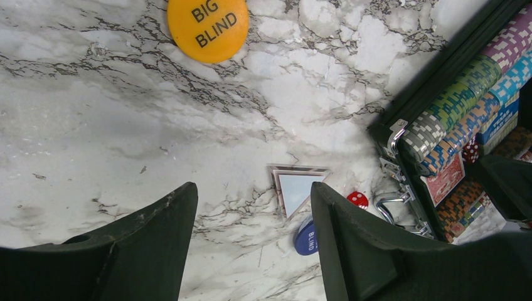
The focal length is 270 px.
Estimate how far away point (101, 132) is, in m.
0.16
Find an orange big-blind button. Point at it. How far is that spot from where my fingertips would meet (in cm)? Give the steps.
Where the fingertips would meet: at (255, 188), depth ≈ 14.9 cm
Orange big-blind button: at (207, 22), depth ≈ 15.8 cm
Ahead = object depth − fingertip depth = 15.8 − 14.9 = 0.9 cm
Right of the fingertips ≈ -2.8 cm
Down from the fingertips ≈ -9.6 cm
Distance = √(ahead² + right² + down²) = √(0.9² + (-2.8)² + (-9.6)²) = 10.0 cm
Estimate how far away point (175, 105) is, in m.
0.17
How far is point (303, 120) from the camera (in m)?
0.23
